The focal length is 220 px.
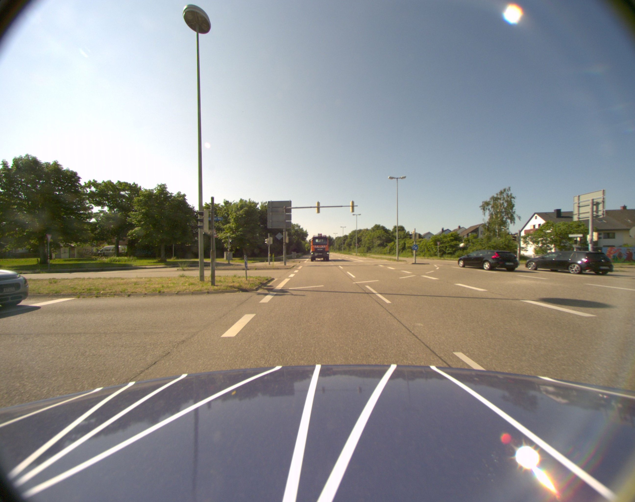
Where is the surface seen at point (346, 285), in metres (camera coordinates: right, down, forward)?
(1.23, 1.45, 9.99)

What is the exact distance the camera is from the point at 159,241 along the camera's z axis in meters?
29.5

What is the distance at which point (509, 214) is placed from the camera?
132ft

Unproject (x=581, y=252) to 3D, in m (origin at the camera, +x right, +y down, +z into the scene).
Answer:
(36.80, -0.09, 31.19)

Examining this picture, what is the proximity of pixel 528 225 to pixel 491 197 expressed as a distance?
95.8 ft

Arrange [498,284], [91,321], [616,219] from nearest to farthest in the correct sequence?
[91,321], [498,284], [616,219]

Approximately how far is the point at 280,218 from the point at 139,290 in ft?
50.9

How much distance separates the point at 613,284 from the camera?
9988 millimetres

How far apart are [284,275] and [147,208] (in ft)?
76.4

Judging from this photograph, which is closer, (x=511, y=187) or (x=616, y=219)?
(x=511, y=187)

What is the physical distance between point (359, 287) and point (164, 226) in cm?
2861

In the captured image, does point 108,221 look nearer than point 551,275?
No

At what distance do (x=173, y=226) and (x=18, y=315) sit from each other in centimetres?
2530

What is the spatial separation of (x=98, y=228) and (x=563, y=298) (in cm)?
5838

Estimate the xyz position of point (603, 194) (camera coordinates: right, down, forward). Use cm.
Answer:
(2151, -445, 1684)

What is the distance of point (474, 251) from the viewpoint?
39076 mm

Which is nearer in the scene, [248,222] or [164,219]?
[164,219]

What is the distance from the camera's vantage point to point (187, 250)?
45168 millimetres

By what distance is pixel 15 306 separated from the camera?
614 centimetres

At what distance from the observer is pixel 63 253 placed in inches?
1786

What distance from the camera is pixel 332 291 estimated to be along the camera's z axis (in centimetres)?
865

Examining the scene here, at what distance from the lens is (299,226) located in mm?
76253

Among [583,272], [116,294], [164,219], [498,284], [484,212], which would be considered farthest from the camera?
[484,212]
